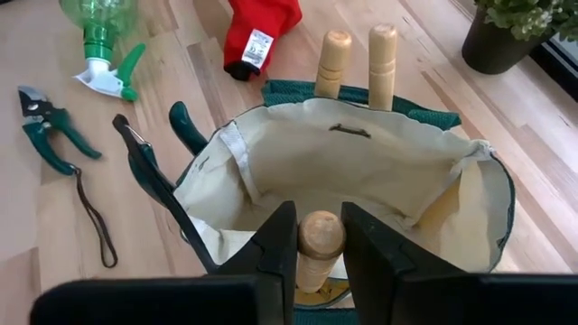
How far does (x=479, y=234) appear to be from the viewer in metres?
0.178

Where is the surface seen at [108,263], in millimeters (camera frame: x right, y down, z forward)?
(-195, 105, 303)

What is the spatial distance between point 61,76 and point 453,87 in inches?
20.84

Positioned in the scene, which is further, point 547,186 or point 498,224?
point 547,186

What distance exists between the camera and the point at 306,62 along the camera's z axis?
0.394 meters

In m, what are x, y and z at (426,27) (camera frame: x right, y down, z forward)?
(0.185, -0.190, 0.407)

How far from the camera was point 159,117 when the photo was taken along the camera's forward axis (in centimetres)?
37.1

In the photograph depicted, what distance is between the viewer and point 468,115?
350 mm

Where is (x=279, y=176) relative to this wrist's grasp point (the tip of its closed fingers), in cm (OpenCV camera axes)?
(-2.3, -0.7, 14.4)

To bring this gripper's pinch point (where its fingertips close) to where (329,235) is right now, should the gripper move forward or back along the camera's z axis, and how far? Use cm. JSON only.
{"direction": "back", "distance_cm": 2.1}

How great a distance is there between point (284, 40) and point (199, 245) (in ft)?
1.135

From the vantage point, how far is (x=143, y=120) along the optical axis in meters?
0.370

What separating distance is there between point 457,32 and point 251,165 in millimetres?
362

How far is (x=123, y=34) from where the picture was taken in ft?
1.336

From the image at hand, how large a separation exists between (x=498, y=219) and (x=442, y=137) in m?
0.057

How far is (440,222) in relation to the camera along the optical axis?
0.700ft

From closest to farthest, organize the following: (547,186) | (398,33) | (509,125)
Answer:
(547,186)
(509,125)
(398,33)

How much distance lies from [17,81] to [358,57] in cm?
47.6

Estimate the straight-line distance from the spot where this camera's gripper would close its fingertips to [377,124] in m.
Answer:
0.109

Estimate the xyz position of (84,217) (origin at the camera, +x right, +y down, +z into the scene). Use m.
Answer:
(-0.235, 0.061, 0.324)

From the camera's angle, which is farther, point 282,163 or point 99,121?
point 99,121

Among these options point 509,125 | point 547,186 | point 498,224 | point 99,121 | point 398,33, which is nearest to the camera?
point 498,224

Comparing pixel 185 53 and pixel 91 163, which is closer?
pixel 91 163

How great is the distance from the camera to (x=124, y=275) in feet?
0.976

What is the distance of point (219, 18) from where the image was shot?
1.425ft

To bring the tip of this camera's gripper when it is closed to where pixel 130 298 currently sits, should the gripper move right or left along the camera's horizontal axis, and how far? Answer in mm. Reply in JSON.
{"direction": "left", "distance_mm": 30}

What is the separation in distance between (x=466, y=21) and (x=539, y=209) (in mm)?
272
